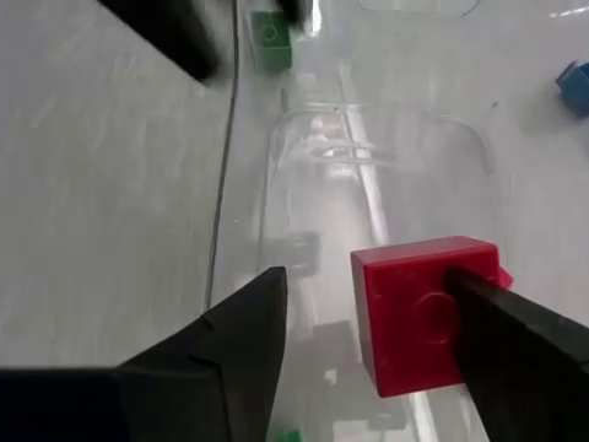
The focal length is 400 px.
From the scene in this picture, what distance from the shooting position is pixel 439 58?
27.5 centimetres

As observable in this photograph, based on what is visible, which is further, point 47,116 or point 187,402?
point 47,116

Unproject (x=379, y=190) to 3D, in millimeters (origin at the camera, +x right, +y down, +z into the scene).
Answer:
(52, -18, 240)

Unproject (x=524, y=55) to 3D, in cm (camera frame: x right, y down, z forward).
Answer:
(16.9, -12.2, 27.8)

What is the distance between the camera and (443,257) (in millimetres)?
91

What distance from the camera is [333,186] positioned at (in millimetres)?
240

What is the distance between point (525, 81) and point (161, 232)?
266 mm

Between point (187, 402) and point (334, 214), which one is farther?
point (334, 214)

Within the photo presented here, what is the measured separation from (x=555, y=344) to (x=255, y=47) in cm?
25.6

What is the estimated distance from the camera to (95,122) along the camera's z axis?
25.2 centimetres

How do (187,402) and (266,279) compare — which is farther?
(266,279)

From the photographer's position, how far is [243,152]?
24.7cm

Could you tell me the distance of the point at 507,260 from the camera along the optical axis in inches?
8.90

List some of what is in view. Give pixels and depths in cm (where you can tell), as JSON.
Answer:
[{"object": "clear tray", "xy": [347, 184]}, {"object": "red block", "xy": [427, 313], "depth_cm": 9.0}]

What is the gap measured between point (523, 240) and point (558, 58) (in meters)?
0.15

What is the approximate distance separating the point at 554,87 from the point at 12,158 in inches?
14.03

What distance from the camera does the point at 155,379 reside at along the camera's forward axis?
41 millimetres

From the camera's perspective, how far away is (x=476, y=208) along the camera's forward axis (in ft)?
0.78
